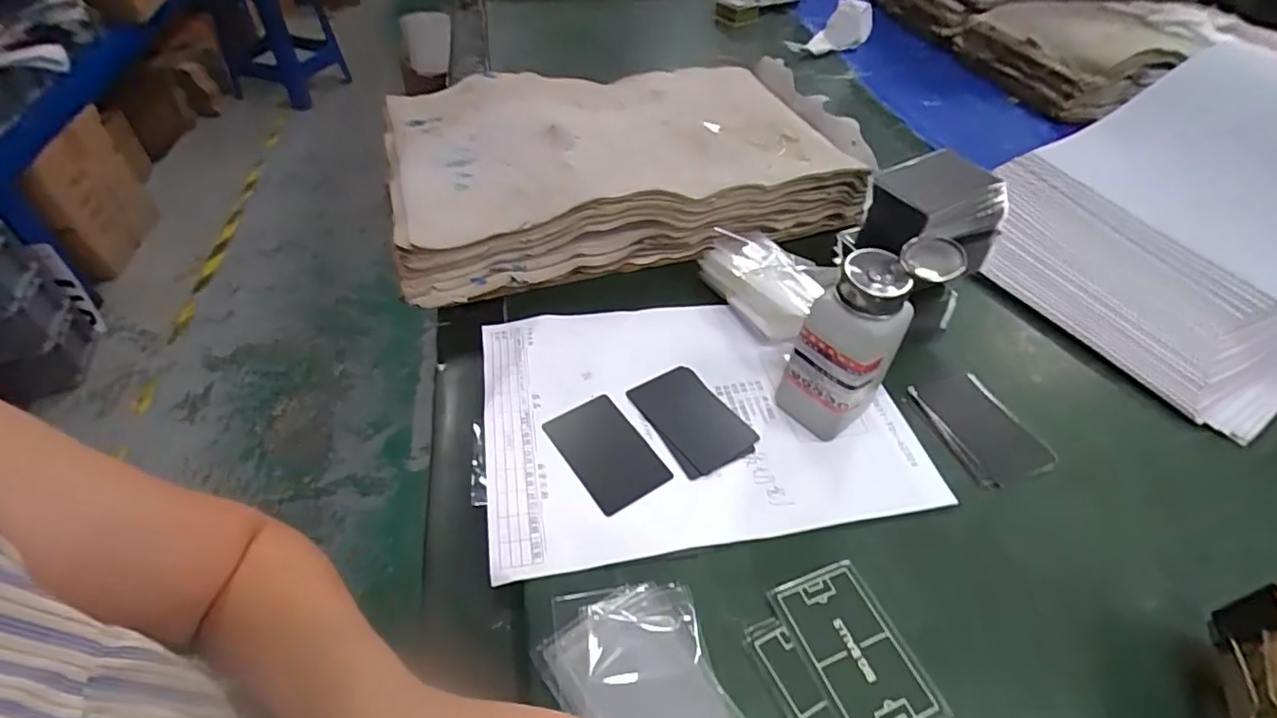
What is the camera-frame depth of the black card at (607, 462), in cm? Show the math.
Edges: (574, 407), (641, 498)
Actual size across the line of sight ≈ 7.7 cm
Size in pixels = √((641 − 574)² + (498 − 407)²) = 113 px
Focal length ≈ 590 px
Depth = focal length × actual size ÷ size in pixels = 590 × 7.7 ÷ 113 = 40.2 cm
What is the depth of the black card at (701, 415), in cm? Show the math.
Edges: (660, 374), (729, 463)
Actual size across the line of sight ≈ 8.2 cm
Size in pixels = √((729 − 660)² + (463 − 374)²) = 113 px
Depth = focal length × actual size ÷ size in pixels = 590 × 8.2 ÷ 113 = 42.8 cm
